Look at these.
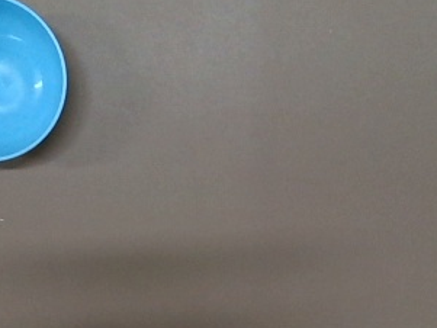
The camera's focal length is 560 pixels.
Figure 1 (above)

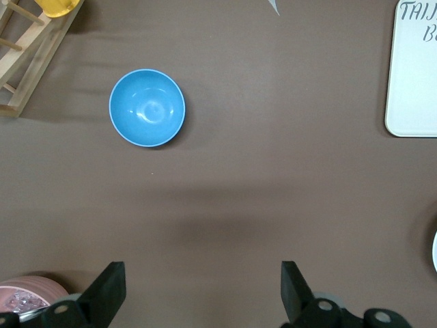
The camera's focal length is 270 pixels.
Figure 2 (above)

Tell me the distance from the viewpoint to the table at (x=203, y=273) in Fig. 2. 56.2 cm from the camera.
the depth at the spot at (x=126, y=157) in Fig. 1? Looks like 51.6 cm.
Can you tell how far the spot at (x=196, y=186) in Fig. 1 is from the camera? Estimated at 52.5 cm.
